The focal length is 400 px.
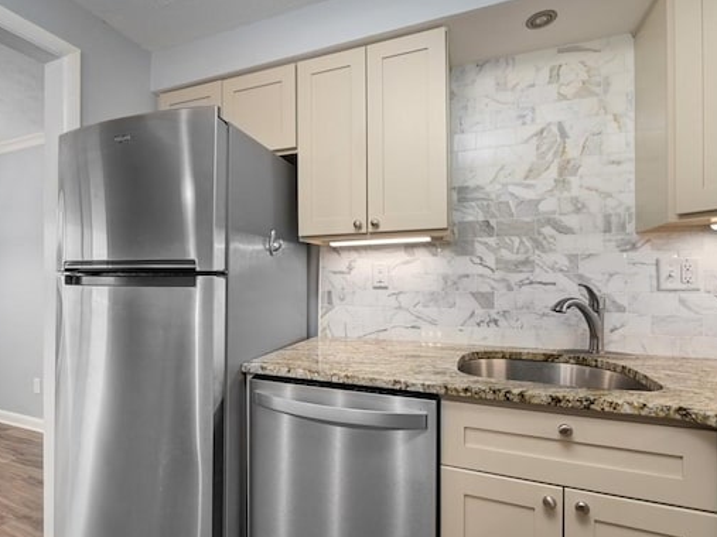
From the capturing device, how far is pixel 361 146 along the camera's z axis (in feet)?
5.54

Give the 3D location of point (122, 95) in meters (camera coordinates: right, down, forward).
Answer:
(-1.15, -0.84, 1.89)

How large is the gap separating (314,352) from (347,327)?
1.51 feet

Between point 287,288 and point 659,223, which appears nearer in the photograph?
point 659,223

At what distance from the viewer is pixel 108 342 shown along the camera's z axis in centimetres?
131

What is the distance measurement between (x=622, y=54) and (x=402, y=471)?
71.1 inches

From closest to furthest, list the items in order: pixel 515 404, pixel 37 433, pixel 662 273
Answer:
pixel 515 404 < pixel 662 273 < pixel 37 433

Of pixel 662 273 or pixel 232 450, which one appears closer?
pixel 232 450

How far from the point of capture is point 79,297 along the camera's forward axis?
53.0 inches

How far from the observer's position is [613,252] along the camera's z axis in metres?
1.70

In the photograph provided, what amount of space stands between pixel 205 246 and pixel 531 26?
1.51 metres

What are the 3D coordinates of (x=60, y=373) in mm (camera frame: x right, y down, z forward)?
(-1100, 388, 1396)

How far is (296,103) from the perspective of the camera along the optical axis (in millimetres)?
1802

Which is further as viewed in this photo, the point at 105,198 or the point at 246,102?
the point at 246,102

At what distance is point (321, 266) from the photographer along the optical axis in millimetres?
2099

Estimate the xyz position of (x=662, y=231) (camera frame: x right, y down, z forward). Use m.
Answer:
(1.13, -0.14, 1.60)

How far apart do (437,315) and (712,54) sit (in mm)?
1253

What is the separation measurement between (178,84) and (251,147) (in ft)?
2.99

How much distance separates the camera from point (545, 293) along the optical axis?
69.5 inches

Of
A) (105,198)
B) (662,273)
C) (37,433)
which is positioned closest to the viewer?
(105,198)

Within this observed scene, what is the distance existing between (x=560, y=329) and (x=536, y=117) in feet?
2.99

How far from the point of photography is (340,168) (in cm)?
172

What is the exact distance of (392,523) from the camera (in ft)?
3.89
